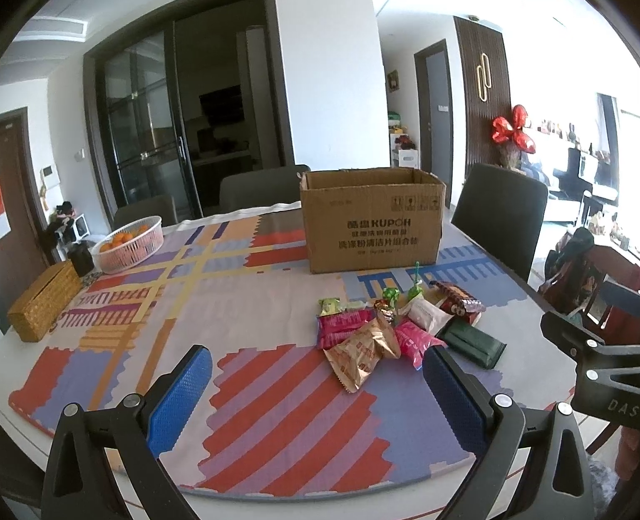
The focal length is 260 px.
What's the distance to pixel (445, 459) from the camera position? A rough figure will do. 6 inches
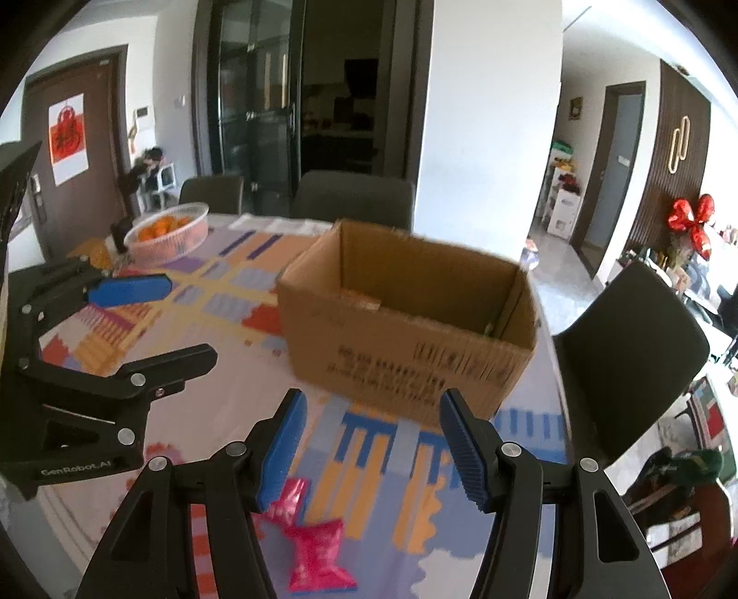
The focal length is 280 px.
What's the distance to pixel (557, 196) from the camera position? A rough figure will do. 101 inches
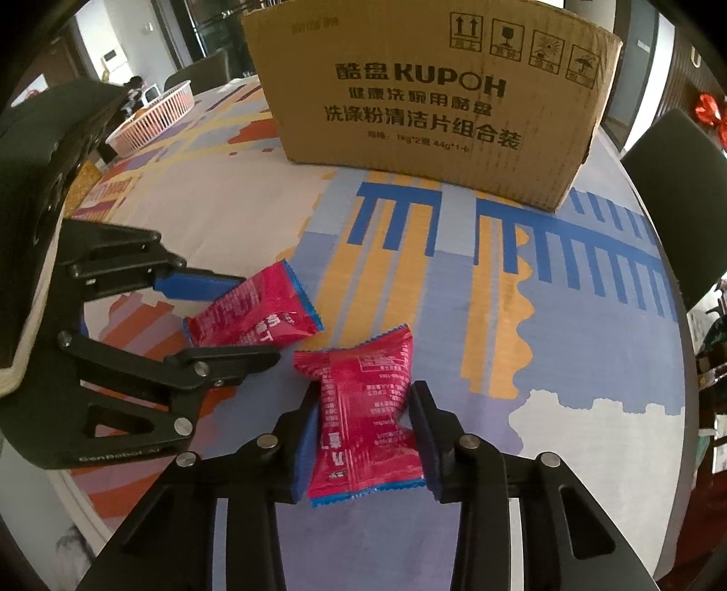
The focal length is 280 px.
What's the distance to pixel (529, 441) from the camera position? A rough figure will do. 4 inches
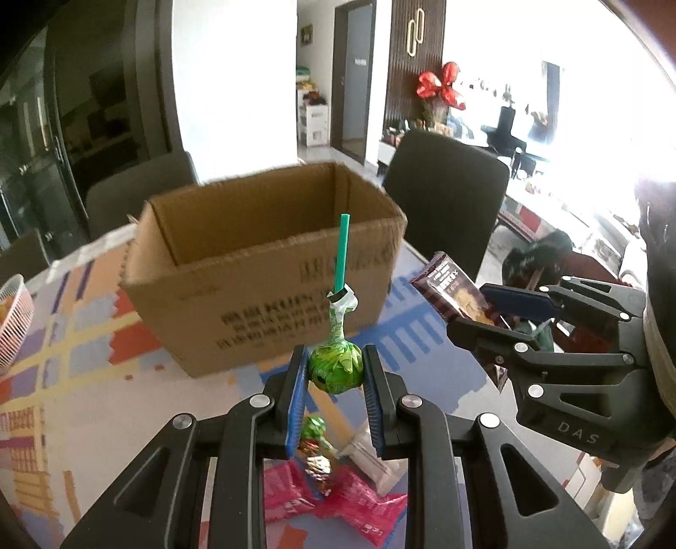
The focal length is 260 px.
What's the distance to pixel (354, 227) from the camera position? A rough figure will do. 7 inches
